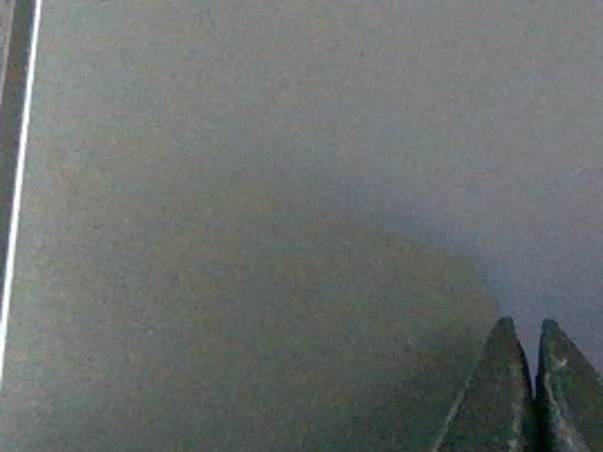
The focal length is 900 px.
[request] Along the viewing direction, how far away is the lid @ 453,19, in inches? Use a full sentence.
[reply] Relative to the camera, the lid @ 453,19 sits at a depth of 4.0 in.
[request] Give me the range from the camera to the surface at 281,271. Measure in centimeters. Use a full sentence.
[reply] The camera sees the surface at 281,271 at a depth of 9.4 cm.
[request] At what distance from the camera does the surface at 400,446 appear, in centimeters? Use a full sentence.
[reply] Relative to the camera, the surface at 400,446 sits at a depth of 10.0 cm.
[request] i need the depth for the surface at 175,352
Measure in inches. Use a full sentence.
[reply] Seen from the camera, the surface at 175,352 lies at a depth of 3.6 in.
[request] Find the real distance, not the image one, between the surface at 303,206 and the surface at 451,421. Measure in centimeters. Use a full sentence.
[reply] From the surface at 303,206 to the surface at 451,421 it is 2.9 cm.
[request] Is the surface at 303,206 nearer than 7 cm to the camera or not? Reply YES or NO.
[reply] NO.
